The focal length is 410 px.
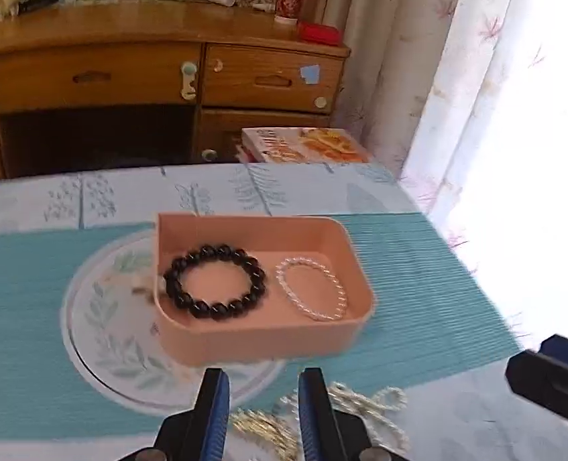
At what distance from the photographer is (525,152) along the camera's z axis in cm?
49.7

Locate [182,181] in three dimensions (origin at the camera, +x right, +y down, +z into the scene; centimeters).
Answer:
(-12.1, -6.0, 48.3)

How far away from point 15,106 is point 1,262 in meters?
0.642

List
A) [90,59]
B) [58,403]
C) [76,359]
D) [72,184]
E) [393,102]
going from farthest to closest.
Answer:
[393,102]
[90,59]
[72,184]
[76,359]
[58,403]

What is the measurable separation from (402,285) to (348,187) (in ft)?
0.566

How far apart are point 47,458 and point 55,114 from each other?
90.1 centimetres

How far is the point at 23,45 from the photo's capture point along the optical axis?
2.275 feet

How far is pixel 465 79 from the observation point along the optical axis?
0.638 meters

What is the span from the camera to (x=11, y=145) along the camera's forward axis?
85.8 centimetres

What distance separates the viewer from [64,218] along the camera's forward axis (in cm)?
39.6

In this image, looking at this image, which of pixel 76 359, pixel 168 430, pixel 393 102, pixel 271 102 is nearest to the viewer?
pixel 168 430

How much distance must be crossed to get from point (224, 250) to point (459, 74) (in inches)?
21.42

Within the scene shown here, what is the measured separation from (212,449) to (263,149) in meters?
0.714

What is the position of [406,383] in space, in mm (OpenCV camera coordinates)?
(105, 128, 321)

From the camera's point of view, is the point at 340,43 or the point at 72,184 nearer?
the point at 72,184

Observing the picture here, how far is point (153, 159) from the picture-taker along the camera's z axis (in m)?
1.090

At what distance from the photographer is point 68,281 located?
1.099 ft

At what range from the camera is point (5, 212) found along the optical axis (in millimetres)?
384

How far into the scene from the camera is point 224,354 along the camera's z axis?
29.5cm

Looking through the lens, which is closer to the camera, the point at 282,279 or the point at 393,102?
the point at 282,279

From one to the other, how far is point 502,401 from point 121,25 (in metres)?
0.992

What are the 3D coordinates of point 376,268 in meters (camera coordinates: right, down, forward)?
(0.098, 0.039, 0.428)
